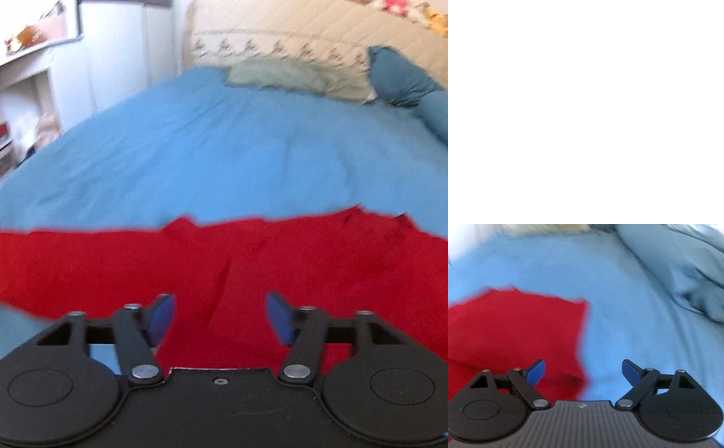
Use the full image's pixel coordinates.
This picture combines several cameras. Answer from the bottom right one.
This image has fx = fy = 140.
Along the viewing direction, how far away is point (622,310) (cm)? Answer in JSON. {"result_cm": 30.7}
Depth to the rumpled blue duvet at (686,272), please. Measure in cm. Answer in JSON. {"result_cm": 26.9}
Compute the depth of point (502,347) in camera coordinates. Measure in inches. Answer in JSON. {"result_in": 8.4}
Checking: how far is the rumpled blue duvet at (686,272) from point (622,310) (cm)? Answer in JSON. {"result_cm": 20.2}
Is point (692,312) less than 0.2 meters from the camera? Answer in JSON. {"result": false}
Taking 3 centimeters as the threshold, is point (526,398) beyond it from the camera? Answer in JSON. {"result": true}
